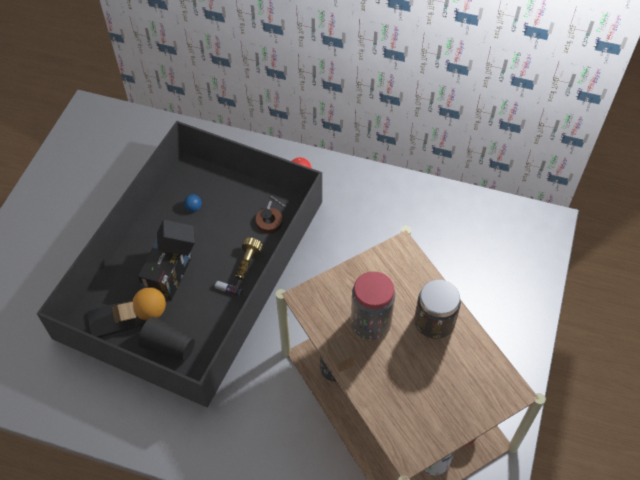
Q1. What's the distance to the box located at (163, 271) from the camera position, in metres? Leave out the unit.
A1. 1.89

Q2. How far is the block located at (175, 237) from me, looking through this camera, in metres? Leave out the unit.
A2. 1.85

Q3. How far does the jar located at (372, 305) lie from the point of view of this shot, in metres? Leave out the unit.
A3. 1.48

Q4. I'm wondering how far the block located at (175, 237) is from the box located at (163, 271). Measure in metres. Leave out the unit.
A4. 0.09

